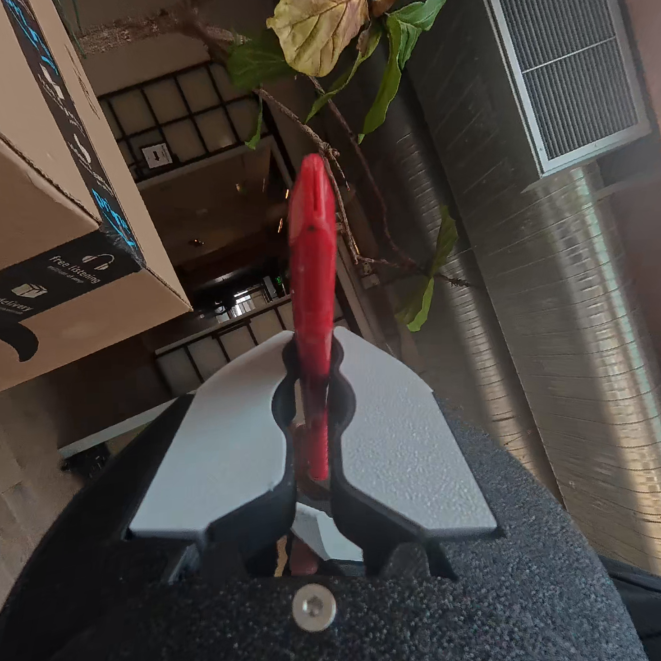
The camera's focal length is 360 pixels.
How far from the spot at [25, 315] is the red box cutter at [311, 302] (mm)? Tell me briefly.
Around 291 mm.
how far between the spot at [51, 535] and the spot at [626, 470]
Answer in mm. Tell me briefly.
I'd say 2267 mm.
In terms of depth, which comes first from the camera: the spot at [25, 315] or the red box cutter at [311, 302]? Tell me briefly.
It's the red box cutter at [311, 302].
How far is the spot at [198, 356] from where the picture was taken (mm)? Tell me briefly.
Roughly 4301 mm.
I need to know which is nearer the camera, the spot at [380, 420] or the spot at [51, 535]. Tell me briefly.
Looks like the spot at [51, 535].
